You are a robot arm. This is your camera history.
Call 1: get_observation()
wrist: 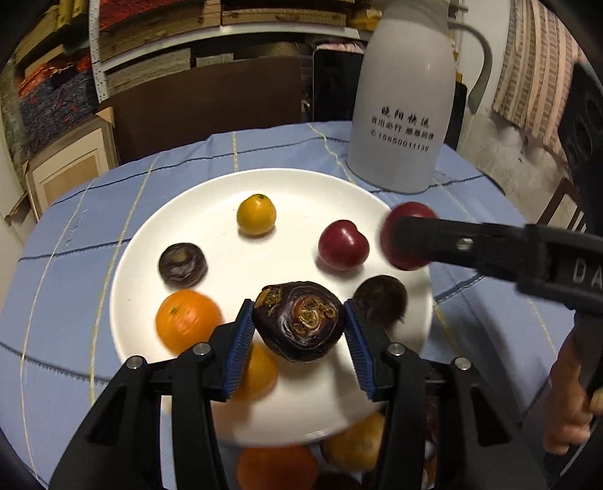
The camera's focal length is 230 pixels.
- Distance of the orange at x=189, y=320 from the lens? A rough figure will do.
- 0.12 metres
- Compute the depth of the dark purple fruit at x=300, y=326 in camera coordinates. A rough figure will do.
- 0.10 metres
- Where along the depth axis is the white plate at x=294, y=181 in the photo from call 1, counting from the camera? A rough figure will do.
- 0.25 metres
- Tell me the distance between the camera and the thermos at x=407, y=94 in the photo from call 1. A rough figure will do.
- 0.20 metres
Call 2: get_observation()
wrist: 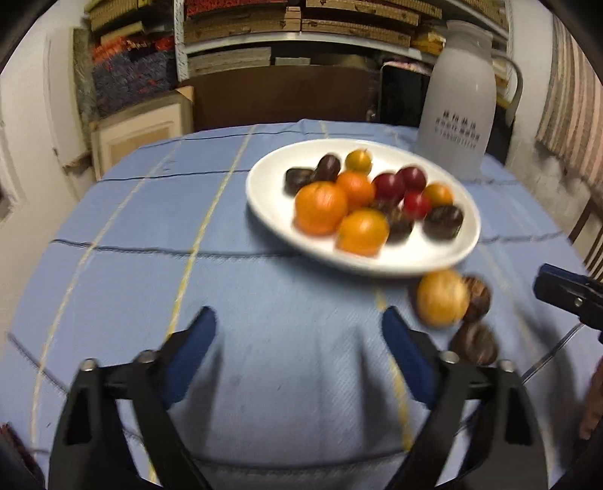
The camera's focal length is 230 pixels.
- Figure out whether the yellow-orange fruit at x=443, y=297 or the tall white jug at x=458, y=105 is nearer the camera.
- the yellow-orange fruit
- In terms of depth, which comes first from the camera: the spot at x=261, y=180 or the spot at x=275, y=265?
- the spot at x=275, y=265
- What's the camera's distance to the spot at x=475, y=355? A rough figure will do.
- 0.11 metres
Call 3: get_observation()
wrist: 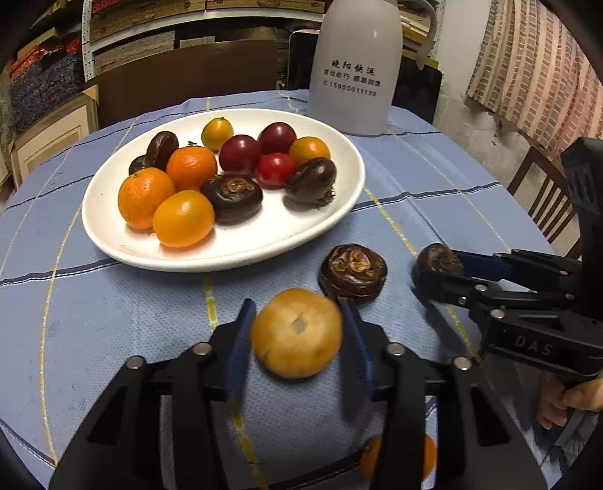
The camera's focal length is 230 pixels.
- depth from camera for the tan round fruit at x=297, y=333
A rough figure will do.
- 0.09 metres
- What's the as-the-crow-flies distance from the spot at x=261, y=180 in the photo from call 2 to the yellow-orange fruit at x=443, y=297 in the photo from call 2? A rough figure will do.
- 0.20 metres
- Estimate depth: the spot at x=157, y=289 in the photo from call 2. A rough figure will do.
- 0.17 metres
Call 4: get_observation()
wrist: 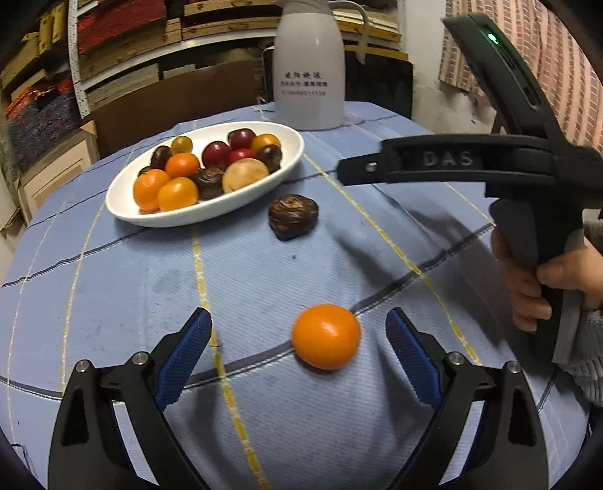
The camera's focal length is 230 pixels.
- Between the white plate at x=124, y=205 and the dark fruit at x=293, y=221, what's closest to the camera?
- the dark fruit
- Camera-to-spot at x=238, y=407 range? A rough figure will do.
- 0.10 metres
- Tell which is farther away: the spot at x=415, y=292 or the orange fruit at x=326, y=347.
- the spot at x=415, y=292
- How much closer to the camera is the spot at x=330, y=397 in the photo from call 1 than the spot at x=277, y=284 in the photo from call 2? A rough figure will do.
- 0.06 metres
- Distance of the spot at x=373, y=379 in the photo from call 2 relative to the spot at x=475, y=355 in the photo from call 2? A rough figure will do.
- 0.07 metres
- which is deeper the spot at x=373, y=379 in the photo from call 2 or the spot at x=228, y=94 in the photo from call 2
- the spot at x=228, y=94 in the photo from call 2
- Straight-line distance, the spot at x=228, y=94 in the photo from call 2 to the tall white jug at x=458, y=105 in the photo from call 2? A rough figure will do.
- 0.95 metres
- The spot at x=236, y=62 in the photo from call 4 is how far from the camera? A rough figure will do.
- 0.81 metres
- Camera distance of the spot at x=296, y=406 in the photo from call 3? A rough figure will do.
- 0.10 metres
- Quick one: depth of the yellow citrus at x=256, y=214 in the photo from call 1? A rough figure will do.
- 0.20 metres
